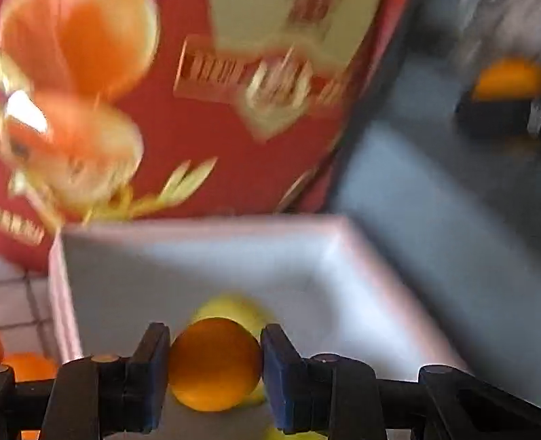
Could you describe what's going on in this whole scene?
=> A black gripper is holding a round orange fruit over a pale, open box or bin with yellowish round things inside. Behind it is a blurry red surface printed with orange fruit, and there is a grey area off to the right. More orange is visible at the lower left edge.
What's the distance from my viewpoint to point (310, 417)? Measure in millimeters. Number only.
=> 105
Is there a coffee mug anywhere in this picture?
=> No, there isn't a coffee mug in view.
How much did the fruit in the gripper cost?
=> The photo can't show what the fruit cost, so I can't tell.
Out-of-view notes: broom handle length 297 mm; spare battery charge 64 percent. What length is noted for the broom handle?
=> The broom handle's length is noted as 297 mm.
